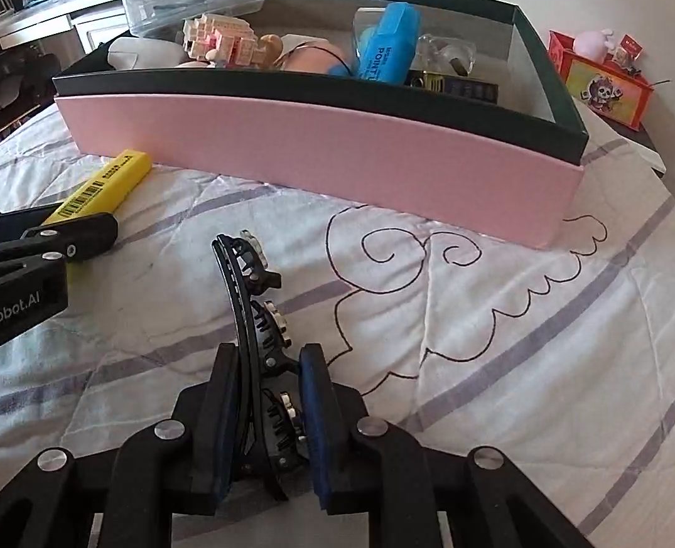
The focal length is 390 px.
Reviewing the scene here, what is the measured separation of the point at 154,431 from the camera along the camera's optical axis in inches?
2.73

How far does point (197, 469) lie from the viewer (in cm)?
6.4

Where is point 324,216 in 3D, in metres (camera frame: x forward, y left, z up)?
(0.166, 0.005, 0.025)

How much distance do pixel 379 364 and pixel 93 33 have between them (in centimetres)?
124.4

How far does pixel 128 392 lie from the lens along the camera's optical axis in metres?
0.114

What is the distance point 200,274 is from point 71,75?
0.537 feet

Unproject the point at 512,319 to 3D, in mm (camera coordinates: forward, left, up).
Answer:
(135, -66, -17)

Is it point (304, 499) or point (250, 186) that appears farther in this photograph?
point (250, 186)

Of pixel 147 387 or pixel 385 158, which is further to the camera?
pixel 385 158

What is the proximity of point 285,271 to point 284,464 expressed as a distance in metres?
0.074

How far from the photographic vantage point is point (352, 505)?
0.220ft

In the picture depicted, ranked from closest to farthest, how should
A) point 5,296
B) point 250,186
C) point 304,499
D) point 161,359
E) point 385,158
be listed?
point 5,296 < point 304,499 < point 161,359 < point 385,158 < point 250,186

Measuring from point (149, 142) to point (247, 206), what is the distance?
0.072m

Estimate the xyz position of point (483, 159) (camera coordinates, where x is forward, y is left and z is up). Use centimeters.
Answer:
(13.5, -5.7, 4.2)

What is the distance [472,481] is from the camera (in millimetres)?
65

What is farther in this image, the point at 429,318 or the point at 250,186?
the point at 250,186

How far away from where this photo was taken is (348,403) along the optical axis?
0.092m

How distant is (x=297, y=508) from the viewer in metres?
0.096

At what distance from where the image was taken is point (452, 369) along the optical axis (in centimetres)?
12.3

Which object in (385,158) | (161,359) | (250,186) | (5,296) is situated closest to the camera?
(5,296)

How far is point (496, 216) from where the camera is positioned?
6.02 inches

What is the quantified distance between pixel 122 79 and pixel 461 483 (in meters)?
0.211
